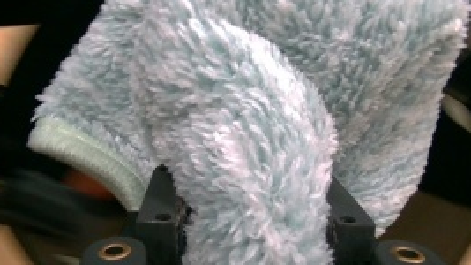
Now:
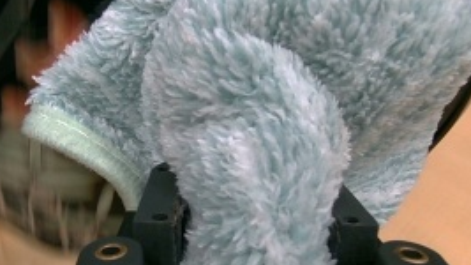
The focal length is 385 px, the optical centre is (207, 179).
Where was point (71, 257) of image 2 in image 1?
out of view
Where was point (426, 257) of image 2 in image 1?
on the gripper
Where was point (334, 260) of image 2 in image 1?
moved
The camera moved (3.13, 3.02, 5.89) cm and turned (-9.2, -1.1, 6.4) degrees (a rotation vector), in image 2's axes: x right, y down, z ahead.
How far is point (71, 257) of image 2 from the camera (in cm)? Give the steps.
Match in image 1: out of view, so can't triangulate
Depth: about 16.0 cm
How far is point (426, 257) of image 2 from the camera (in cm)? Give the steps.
Match in image 1: it moves with the camera, so can't triangulate
Depth: about 7.2 cm
